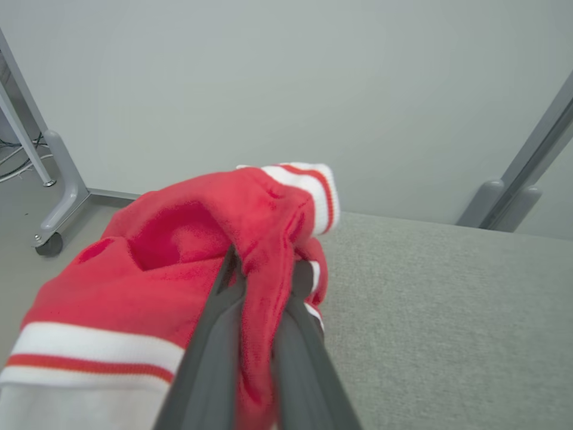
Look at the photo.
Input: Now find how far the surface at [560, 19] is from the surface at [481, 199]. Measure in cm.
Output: 31.5 centimetres or so.
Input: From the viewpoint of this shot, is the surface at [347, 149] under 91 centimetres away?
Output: Yes
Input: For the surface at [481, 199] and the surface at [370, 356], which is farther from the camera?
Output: The surface at [481, 199] is the farther one.
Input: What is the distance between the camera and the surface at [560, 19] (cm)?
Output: About 42.2 centimetres from the camera.
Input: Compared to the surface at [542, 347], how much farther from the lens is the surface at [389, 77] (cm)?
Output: About 29.5 centimetres.
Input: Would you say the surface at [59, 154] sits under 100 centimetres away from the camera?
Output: Yes
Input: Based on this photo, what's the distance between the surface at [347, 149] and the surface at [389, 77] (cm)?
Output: Looks like 14.5 centimetres.
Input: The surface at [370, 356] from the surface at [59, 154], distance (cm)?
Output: Roughly 82.5 centimetres in a straight line.
